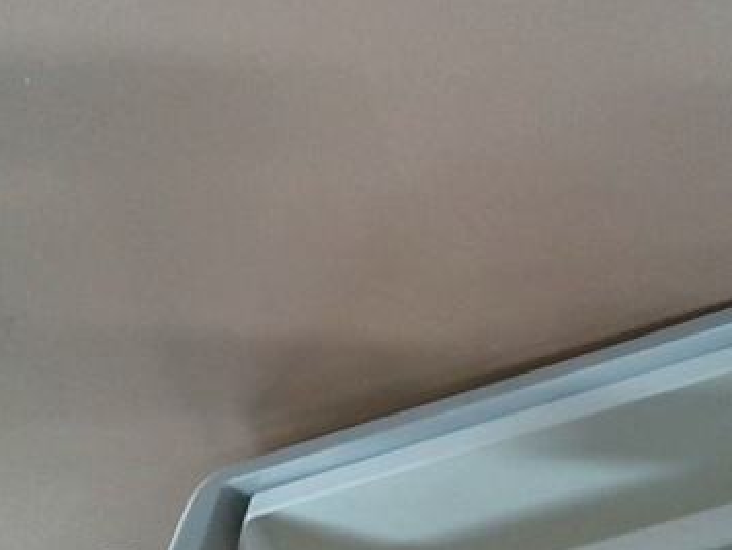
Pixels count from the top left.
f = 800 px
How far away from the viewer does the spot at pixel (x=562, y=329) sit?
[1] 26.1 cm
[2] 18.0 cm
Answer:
[1] 26.1 cm
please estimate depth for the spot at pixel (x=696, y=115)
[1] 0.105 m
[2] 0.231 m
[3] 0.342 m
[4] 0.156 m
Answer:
[2] 0.231 m
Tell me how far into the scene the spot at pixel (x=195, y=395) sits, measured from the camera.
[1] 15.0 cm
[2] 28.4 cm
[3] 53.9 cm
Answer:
[2] 28.4 cm
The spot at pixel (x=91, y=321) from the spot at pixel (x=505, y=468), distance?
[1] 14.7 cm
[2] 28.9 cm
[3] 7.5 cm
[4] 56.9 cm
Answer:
[1] 14.7 cm
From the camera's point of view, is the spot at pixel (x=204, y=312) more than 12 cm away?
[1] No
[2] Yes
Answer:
[2] Yes
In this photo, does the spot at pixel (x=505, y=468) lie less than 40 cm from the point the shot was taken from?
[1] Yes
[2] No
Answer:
[1] Yes
